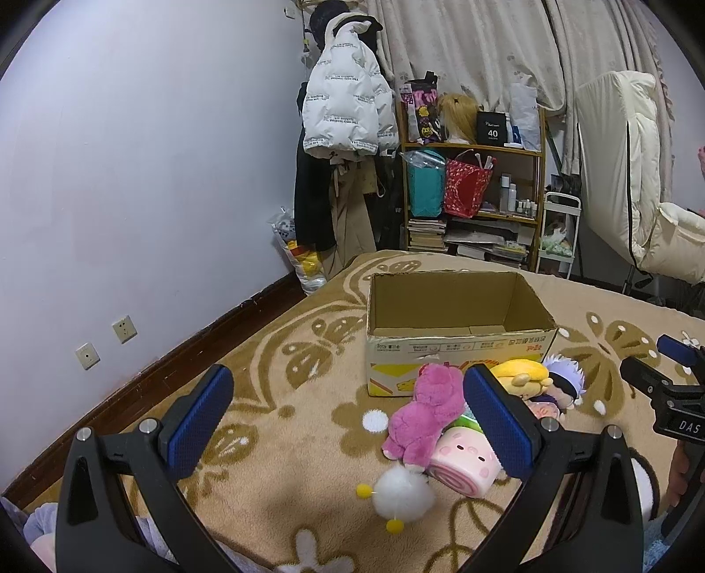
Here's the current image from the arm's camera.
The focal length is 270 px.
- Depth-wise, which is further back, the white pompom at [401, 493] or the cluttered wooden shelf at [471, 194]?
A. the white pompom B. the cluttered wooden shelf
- B. the cluttered wooden shelf
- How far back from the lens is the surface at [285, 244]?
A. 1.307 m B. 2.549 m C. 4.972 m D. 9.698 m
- A. 1.307 m
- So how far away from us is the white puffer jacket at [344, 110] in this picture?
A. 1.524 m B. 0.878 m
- B. 0.878 m
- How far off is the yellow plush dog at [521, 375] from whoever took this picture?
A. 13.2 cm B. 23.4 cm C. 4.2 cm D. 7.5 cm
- B. 23.4 cm
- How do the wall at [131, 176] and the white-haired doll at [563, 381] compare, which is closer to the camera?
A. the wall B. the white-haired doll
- B. the white-haired doll
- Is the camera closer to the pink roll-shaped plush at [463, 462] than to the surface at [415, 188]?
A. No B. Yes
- B. Yes
